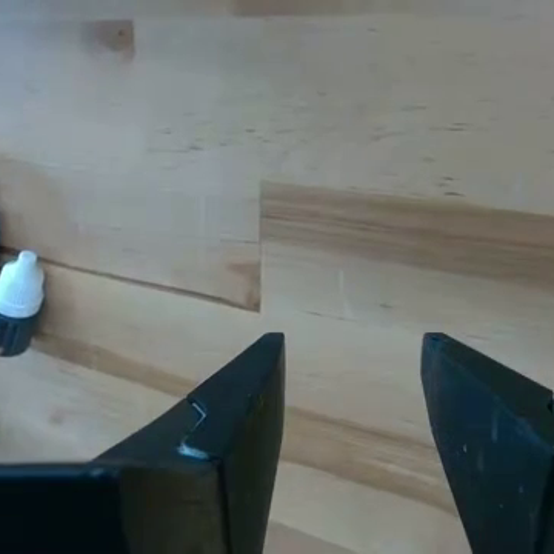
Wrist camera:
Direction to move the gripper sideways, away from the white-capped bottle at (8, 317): right.
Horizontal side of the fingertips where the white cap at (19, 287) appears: left
